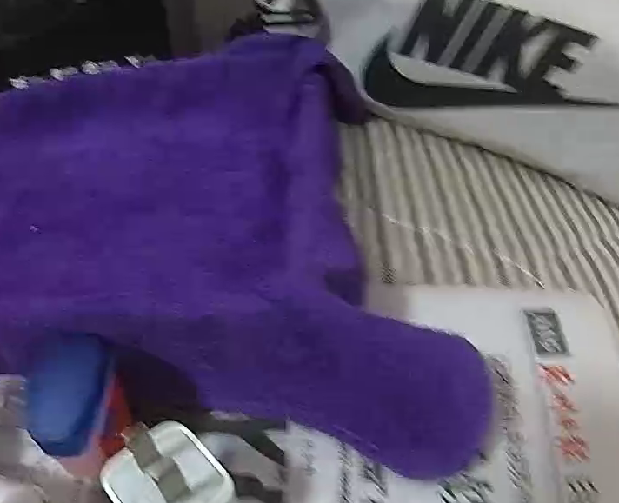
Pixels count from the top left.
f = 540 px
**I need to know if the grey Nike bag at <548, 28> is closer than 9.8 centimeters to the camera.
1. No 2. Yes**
1

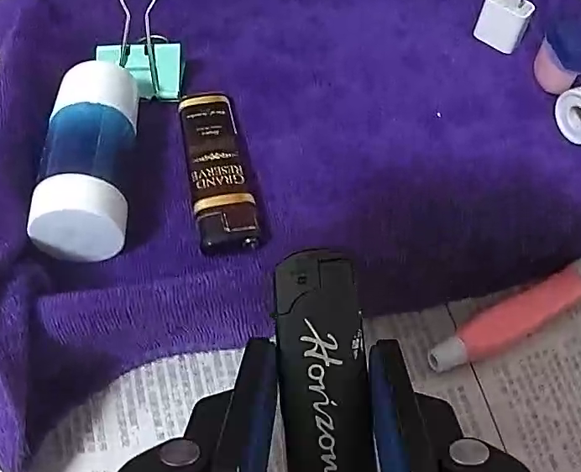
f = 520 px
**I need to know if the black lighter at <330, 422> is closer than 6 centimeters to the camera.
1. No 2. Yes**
1

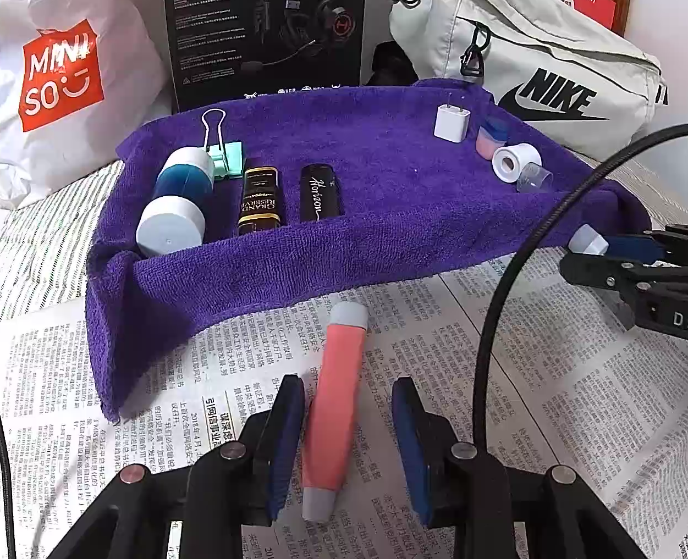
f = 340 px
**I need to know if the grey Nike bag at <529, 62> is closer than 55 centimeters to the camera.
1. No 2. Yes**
2

